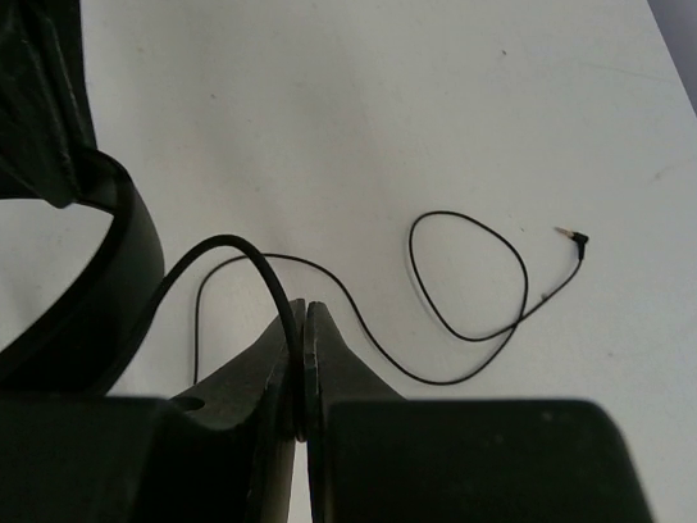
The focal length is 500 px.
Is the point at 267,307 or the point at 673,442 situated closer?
the point at 267,307

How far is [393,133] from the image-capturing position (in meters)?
0.394

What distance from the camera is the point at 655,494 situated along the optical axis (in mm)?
403

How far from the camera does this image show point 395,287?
37.6 cm

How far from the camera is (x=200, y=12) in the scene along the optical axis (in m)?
0.369

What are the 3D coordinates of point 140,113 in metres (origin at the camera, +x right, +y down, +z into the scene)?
(-0.148, -0.105, 0.349)

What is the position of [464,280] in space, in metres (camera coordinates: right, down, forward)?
(0.089, 0.014, 0.390)

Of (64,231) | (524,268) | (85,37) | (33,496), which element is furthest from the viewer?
(524,268)

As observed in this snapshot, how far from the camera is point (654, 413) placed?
1.358 ft

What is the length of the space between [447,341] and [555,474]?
35.8 cm

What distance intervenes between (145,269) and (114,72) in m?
0.285

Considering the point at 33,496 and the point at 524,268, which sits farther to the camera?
the point at 524,268

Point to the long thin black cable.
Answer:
(226,242)

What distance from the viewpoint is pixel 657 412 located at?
0.415 metres

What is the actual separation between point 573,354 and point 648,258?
0.369 feet

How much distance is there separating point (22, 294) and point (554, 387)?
388 mm

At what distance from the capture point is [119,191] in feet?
0.427

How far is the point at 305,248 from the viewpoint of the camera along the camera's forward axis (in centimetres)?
36.4
